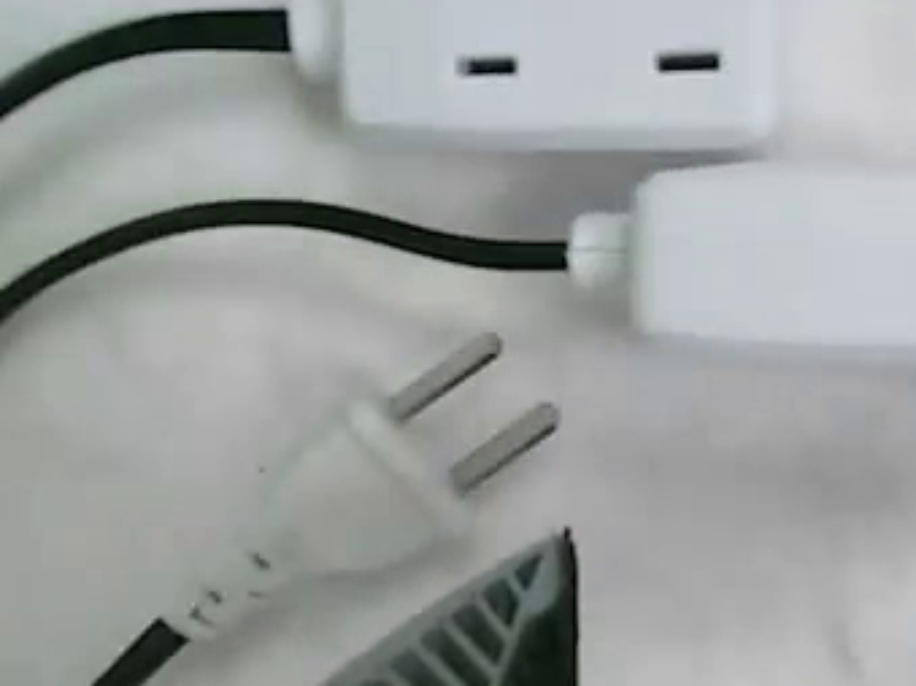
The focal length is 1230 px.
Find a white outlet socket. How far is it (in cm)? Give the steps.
Position in the image: (555, 41)
Edge pixels: (339, 4), (771, 4)
Size in the image = 771 - 339 = 432 px
True size ~ 4.4 cm
Depth = focal length * true size / size in the image = 1230 * 4.4 / 432 = 12.5 cm
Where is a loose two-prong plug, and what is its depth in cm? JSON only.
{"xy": [366, 490], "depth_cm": 13.6}
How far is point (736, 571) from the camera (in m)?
0.147
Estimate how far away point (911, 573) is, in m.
0.145
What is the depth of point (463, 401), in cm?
14.6
